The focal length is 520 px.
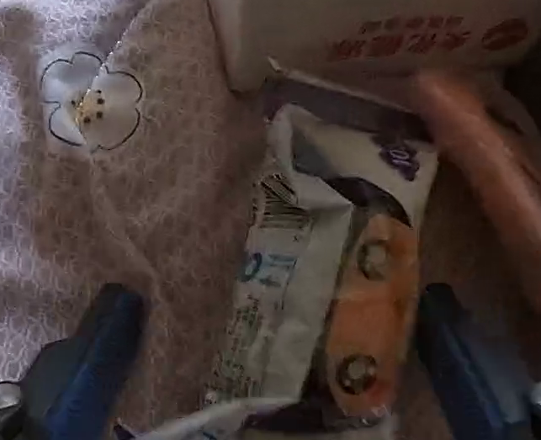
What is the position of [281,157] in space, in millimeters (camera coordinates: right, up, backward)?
(2, 14, -112)

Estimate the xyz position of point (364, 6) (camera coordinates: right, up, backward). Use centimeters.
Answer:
(2.2, 4.9, -11.2)

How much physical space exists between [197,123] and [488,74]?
9.1 centimetres

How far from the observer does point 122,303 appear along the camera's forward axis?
10.9cm

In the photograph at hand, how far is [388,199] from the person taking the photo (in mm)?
110

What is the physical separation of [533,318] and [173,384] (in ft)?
0.315

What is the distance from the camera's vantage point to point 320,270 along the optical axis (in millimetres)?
106

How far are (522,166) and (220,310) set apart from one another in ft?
0.264

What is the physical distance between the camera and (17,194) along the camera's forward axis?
0.119m

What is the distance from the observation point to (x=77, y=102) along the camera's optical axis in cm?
12.7

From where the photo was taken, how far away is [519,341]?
12.7 cm

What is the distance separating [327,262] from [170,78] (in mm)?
68

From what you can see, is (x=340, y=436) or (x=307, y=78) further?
(x=307, y=78)

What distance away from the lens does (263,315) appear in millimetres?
108

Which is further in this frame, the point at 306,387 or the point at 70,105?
the point at 70,105

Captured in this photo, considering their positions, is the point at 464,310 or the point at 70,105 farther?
the point at 70,105

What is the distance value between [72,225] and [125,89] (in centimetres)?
4.0

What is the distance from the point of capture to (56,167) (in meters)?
0.122

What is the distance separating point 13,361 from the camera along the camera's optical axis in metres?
0.109

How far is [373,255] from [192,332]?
0.046 meters

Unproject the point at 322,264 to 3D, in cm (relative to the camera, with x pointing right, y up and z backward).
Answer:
(1.1, -0.9, -10.6)
